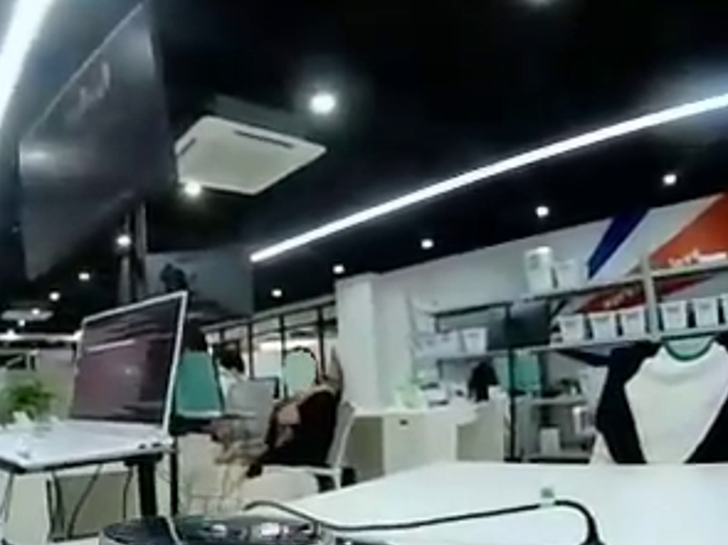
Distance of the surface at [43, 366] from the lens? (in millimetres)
4451 millimetres.
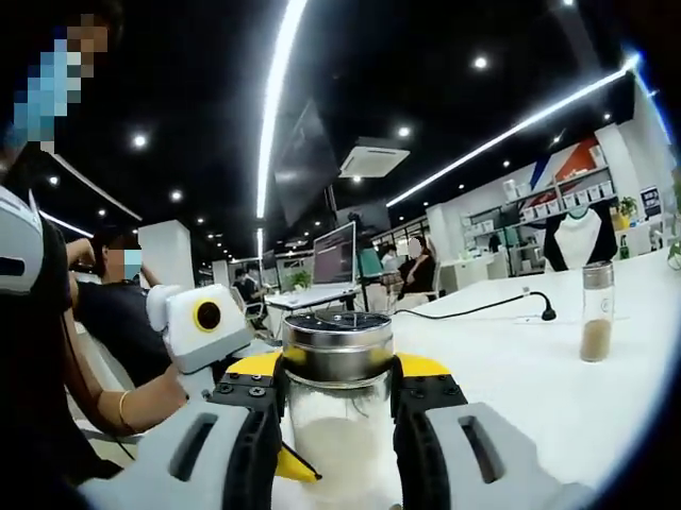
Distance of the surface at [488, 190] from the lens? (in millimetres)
4490 millimetres.
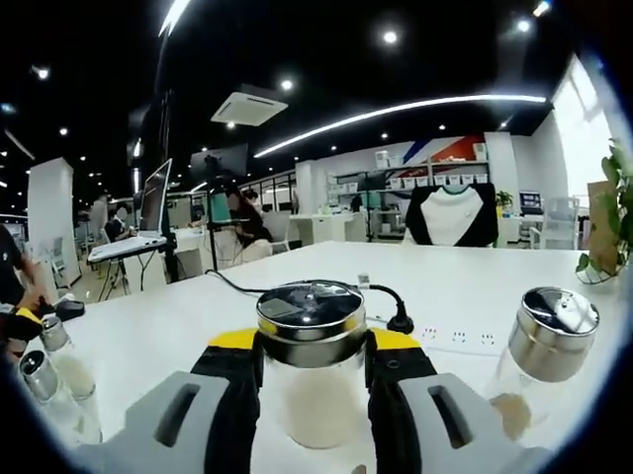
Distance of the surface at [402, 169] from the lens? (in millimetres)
4570 millimetres.
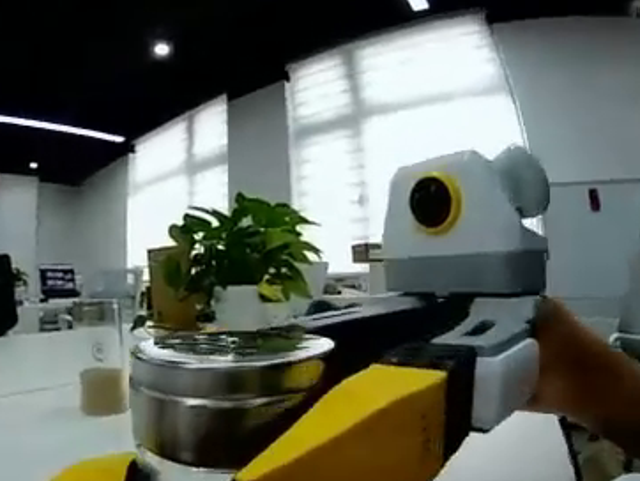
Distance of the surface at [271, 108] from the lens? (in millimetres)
2960 millimetres.
